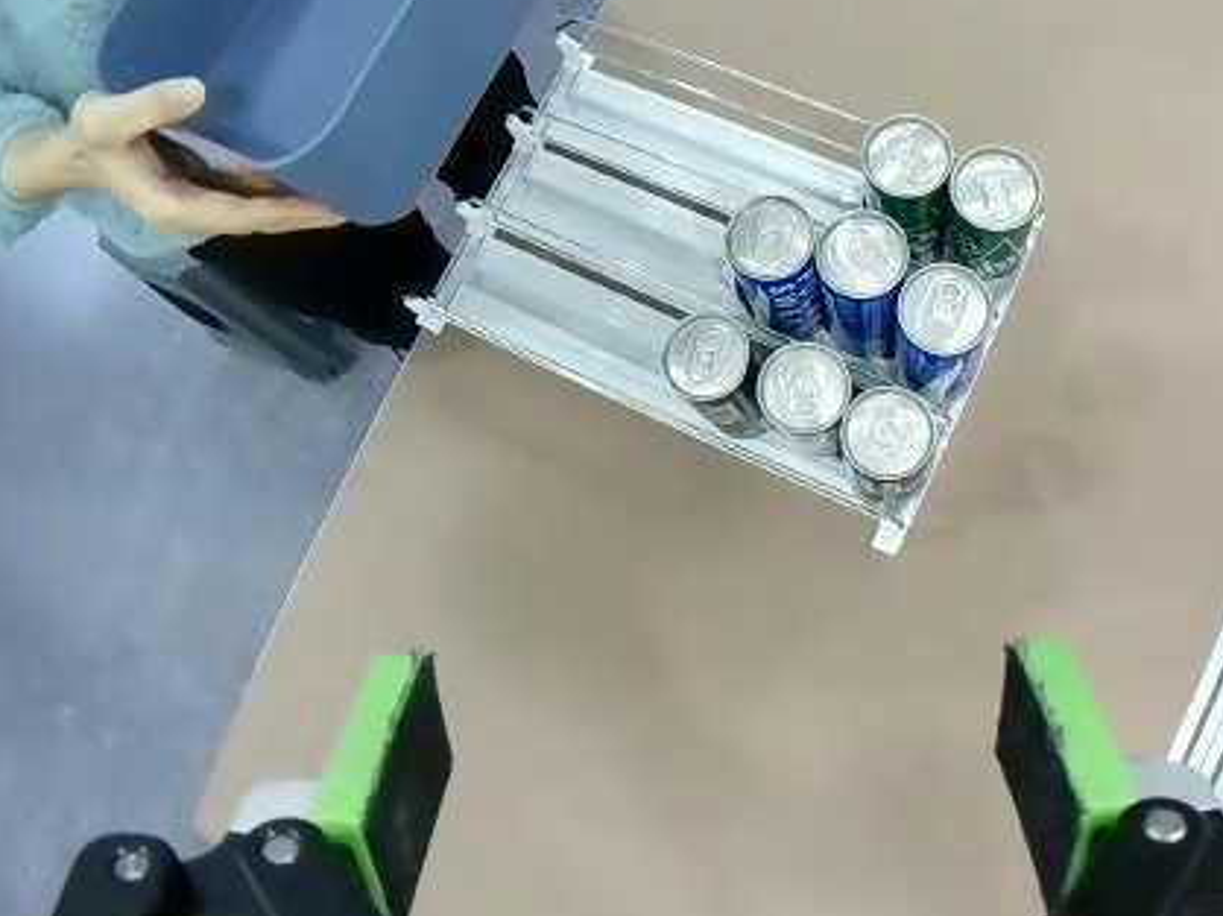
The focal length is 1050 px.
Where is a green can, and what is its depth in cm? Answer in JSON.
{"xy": [996, 188], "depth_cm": 57.2}
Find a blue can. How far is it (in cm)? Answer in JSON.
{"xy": [943, 314], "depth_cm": 55.6}
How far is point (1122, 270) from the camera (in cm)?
69.1
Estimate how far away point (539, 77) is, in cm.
185.9
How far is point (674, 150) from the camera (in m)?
0.757
